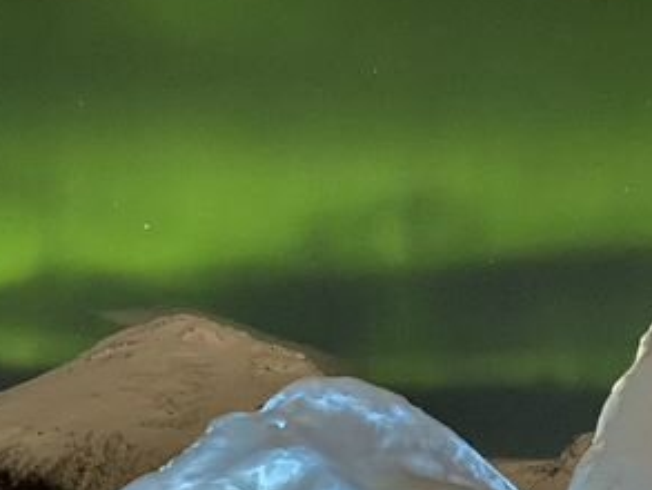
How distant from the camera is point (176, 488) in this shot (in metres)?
11.5

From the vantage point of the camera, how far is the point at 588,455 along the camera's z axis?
41.5 feet

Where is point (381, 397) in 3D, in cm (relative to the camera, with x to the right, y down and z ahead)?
(46, 128, 1225)

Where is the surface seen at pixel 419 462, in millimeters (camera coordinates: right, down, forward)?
(755, 1756, 11817)

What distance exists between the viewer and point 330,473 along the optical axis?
11.2 metres

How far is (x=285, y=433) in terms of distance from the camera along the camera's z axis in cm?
1170

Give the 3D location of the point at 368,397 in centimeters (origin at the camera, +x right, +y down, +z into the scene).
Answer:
(35, 127, 1219)

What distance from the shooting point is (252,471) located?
11373 millimetres

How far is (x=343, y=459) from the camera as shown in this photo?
11.5 metres

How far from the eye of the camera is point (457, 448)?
40.0 ft

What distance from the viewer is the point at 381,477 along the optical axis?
37.2ft

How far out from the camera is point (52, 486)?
67846 millimetres
